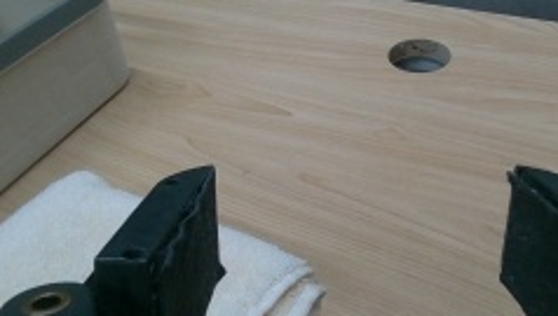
Input: What is the depth value of pixel (200, 122), in centimeters? Answer in JSON.
Output: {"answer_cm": 37.6}
Input: is pixel (275, 218) behind pixel (432, 307) depth-wise
Answer in JSON.
Output: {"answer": true}
Input: Distance from camera: which is greater, pixel (343, 235) or pixel (357, 38)? Answer in JSON.
Output: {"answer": "pixel (357, 38)"}
Input: Determine the distance from pixel (505, 104) to pixel (357, 38). Give it in centimeters. Answer in JSON.
Output: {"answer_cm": 14.1}
